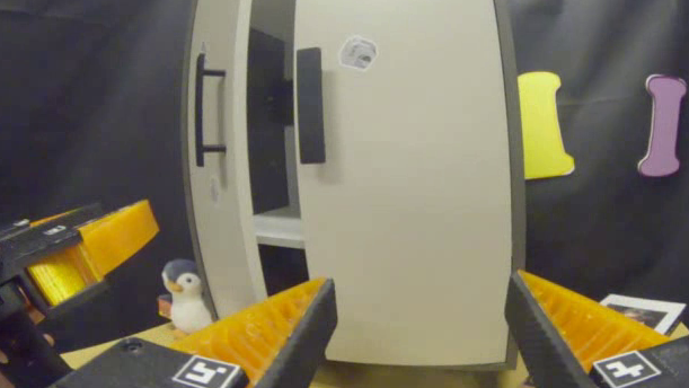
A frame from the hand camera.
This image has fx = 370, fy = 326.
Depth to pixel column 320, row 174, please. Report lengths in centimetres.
45.5
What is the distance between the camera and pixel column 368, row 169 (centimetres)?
42.6
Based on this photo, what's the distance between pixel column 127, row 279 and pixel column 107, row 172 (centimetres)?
37.8
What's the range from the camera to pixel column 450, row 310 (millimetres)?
419
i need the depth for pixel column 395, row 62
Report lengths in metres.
0.390
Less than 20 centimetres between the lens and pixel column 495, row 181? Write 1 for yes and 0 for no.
0
